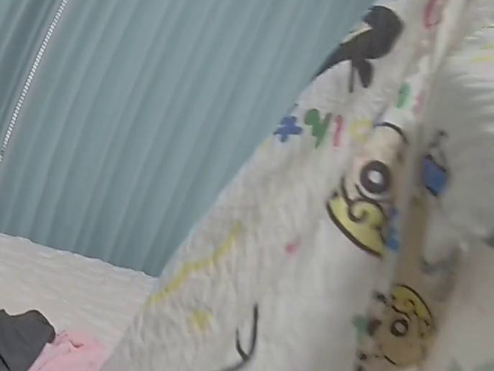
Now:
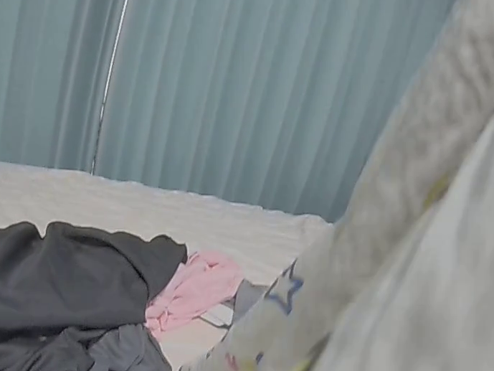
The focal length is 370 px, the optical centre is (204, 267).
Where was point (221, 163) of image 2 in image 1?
[111, 223]
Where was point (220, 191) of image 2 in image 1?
[106, 252]
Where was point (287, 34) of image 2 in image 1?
[190, 108]
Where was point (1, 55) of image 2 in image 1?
out of view
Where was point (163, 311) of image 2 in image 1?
out of view
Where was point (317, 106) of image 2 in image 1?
[209, 178]
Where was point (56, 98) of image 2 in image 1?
out of view
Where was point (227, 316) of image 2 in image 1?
out of view
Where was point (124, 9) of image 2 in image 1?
[38, 61]
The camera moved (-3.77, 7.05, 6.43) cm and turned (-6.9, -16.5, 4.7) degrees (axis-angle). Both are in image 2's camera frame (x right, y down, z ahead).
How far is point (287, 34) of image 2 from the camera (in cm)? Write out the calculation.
Same point in image 1: (190, 108)
Lens distortion: too large to triangulate
Estimated depth ≈ 136.9 cm
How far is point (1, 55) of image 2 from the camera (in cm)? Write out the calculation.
Same point in image 1: out of view, so can't triangulate
Estimated depth ≈ 114.2 cm
